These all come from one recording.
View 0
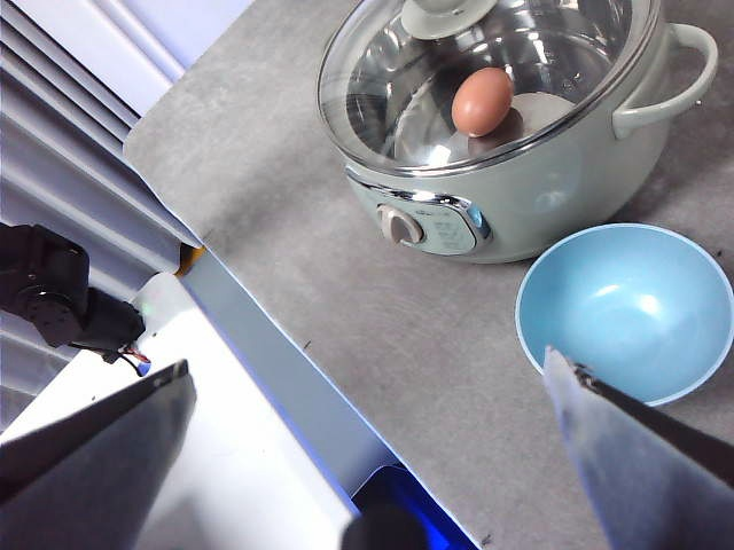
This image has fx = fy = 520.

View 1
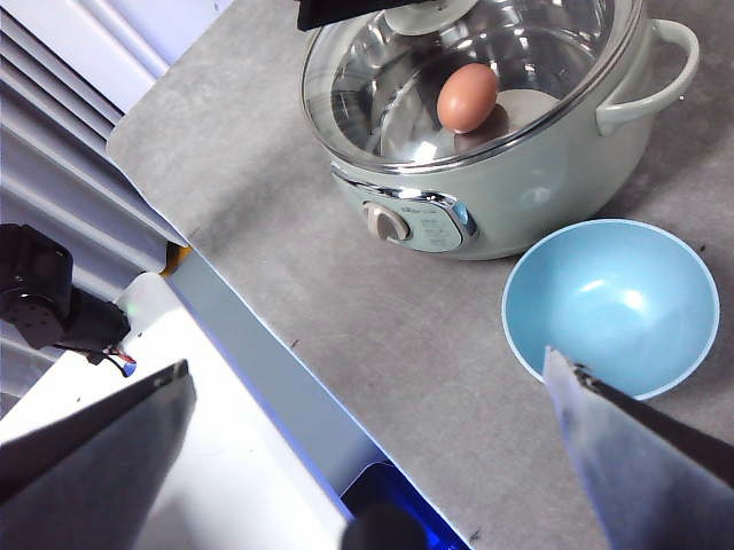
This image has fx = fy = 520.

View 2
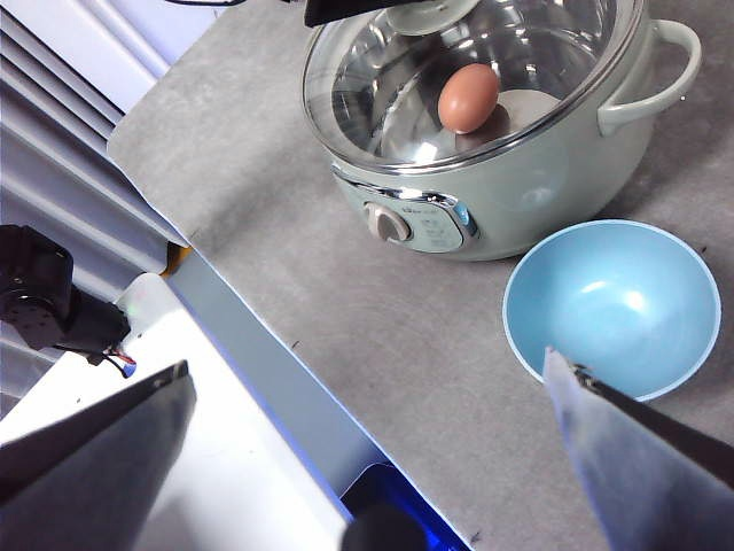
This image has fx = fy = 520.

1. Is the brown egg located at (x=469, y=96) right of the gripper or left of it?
right
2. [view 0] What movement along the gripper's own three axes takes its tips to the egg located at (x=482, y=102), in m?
0.082 to the right, then 0.051 up, then 0.301 forward
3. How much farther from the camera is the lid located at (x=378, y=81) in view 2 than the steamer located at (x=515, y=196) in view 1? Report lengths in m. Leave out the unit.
0.123
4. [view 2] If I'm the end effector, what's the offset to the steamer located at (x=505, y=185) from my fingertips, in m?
0.080 to the right, then 0.008 up, then 0.201 forward
